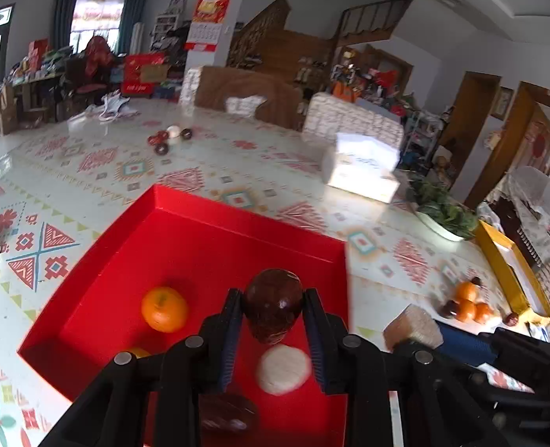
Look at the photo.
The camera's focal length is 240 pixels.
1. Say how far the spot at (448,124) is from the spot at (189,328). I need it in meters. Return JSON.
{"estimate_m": 4.27}
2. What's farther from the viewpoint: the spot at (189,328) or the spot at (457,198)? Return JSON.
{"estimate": "spot at (457,198)"}
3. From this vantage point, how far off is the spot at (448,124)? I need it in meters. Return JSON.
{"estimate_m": 2.89}
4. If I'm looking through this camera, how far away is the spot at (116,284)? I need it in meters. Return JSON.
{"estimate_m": 0.18}
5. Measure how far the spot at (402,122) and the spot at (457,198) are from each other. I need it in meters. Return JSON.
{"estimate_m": 1.68}
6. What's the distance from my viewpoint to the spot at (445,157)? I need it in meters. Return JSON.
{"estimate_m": 2.97}
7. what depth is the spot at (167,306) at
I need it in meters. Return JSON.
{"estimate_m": 0.15}
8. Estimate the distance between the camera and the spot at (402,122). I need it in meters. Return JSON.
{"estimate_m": 3.42}
